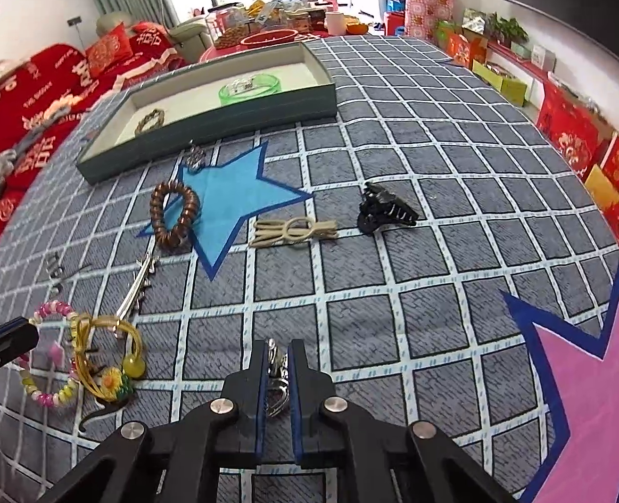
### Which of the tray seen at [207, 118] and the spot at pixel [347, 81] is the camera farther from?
spot at pixel [347, 81]

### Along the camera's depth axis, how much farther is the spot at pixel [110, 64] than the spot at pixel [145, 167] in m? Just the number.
1.173

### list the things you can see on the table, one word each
tablecloth, tray, bracelets, clips, stars

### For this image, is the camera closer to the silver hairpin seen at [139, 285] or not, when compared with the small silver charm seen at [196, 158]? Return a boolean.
True

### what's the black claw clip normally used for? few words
holding hair in place

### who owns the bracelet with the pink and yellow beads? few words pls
can't tell from the photo

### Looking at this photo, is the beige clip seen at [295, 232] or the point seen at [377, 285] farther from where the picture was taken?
beige clip

